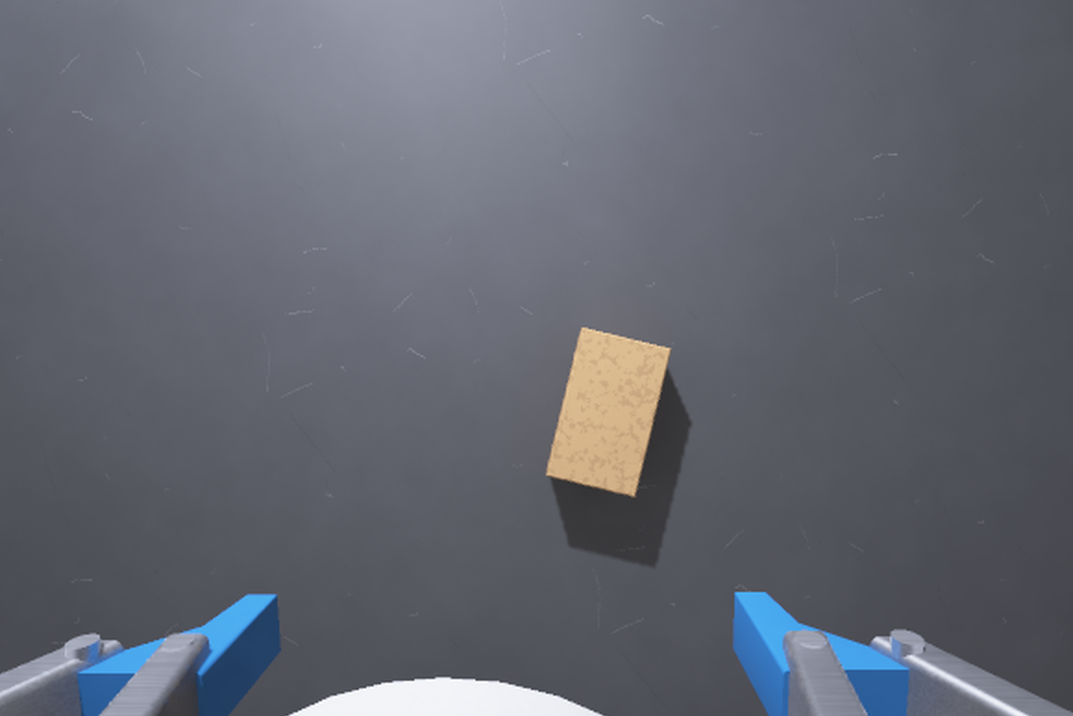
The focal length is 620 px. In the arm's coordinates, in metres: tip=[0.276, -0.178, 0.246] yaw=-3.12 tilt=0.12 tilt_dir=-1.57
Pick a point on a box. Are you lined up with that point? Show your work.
Box: pixel (607, 411)
Where the gripper would land: (537, 464)
Error right in the image ≈ 0.036 m
Error up in the image ≈ 0.031 m
Image right, in the arm's axes = (cos(yaw), sin(yaw)) = (cos(-3.12), sin(-3.12)) = (-1.000, -0.022)
Image up, in the arm's axes = (-sin(yaw), cos(yaw)) = (0.022, -1.000)
Move = error right × image right + error up × image up = 0.036 × (-1.000, -0.022) + 0.031 × (0.022, -1.000) = (-0.035, -0.032) m
Target = tip + move = (0.276, -0.178) + (-0.035, -0.032) = (0.241, -0.210) m
Distance to move = √((-0.035)² + (-0.032)²) = 0.047 m
Lined up (within 0.02 m)? 0.047 ≥ 0.02, so no
